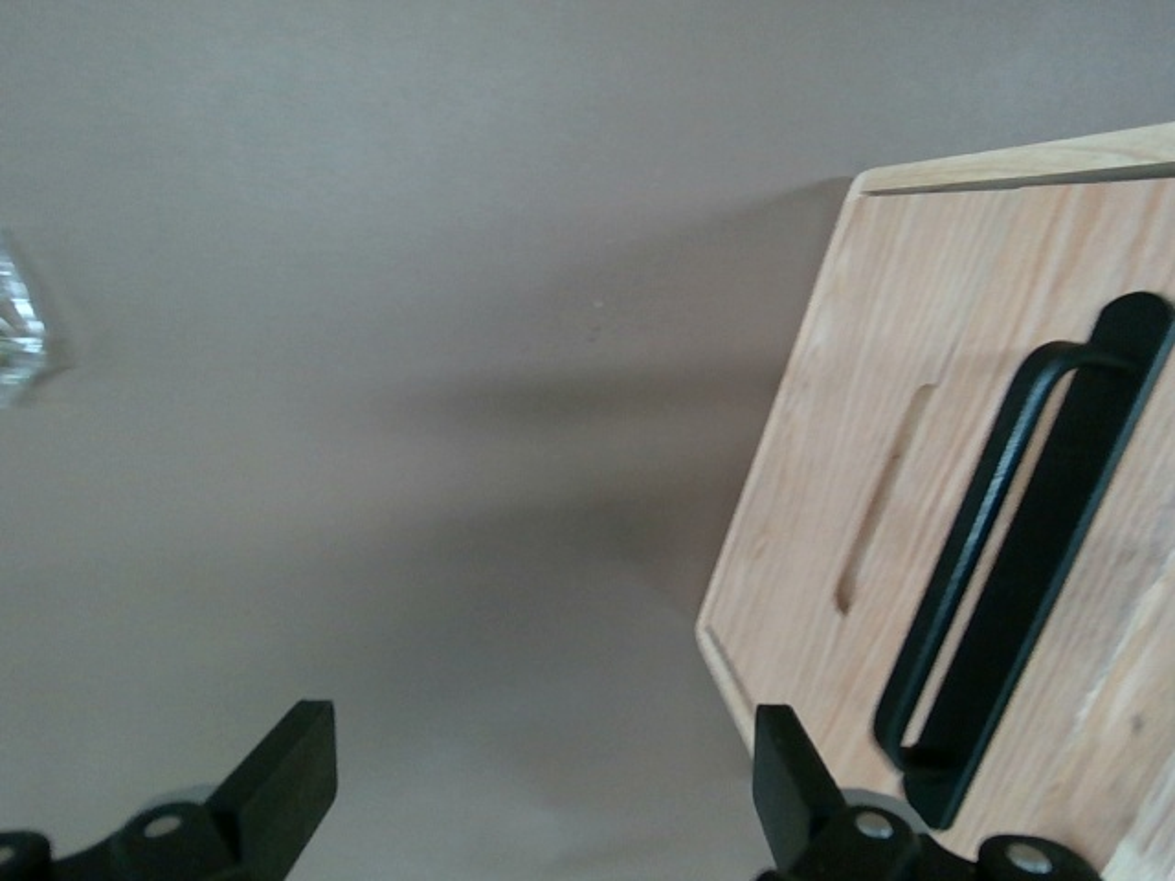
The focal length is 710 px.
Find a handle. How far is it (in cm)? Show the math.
Position in the image: (1120, 362)
Opposite edges: (903, 776), (1122, 295)
Apparent span = √((1122 - 903)² + (776 - 295)²) = 529 px
Physical span ≈ 17.9 cm
Distance from the camera = focal length · physical span / apparent span = 710 · 17.9 / 529 = 24.0 cm
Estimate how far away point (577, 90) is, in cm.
40.9
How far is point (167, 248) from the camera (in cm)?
40.2
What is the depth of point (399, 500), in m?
0.469
